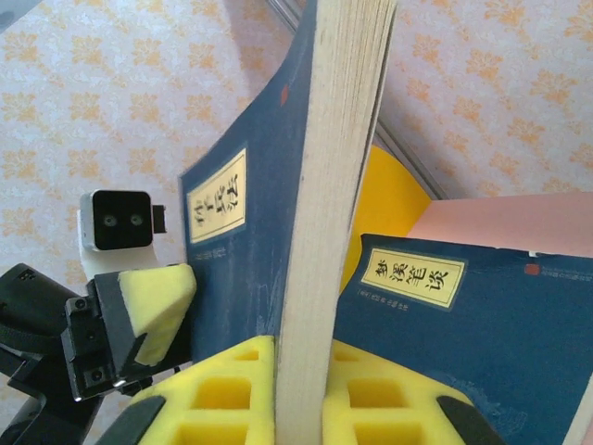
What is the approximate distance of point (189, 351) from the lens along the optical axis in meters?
0.22

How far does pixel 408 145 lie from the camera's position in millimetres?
799

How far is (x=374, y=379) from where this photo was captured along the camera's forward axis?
0.07 meters

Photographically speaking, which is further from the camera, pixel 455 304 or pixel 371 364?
pixel 455 304

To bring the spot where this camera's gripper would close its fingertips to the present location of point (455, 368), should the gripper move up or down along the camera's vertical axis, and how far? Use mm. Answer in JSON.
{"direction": "down", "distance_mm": 41}

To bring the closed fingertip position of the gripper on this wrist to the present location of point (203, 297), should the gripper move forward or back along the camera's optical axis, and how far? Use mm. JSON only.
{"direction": "forward", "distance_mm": 101}

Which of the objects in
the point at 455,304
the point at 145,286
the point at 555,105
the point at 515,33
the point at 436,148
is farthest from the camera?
the point at 436,148

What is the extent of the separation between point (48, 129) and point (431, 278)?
2.143 feet

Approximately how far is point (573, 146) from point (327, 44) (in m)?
0.59

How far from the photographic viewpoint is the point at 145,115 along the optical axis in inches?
25.51

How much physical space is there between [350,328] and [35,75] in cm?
65.2

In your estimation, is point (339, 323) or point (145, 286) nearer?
point (145, 286)

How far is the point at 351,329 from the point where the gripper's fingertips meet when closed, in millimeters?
185

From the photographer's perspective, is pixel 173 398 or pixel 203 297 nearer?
pixel 173 398

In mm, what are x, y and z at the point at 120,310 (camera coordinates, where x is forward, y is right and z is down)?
(186, -93, 47)

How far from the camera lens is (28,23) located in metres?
0.58

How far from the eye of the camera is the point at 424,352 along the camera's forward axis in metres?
0.20

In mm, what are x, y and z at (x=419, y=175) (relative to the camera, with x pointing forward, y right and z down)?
(819, 269, -99)

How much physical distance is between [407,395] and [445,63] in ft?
1.93

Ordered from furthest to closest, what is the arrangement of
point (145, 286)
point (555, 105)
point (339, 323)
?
point (555, 105)
point (339, 323)
point (145, 286)

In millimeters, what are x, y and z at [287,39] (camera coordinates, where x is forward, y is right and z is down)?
(718, -25, -358)

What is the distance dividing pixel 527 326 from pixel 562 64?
1.329ft

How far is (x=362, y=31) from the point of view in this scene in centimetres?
6.0

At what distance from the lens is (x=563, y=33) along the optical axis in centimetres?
40.1

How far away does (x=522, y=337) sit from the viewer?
167 millimetres

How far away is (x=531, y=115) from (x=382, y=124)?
31.3cm

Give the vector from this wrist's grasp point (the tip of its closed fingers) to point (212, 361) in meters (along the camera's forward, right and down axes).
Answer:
(-0.016, -0.019, -0.005)
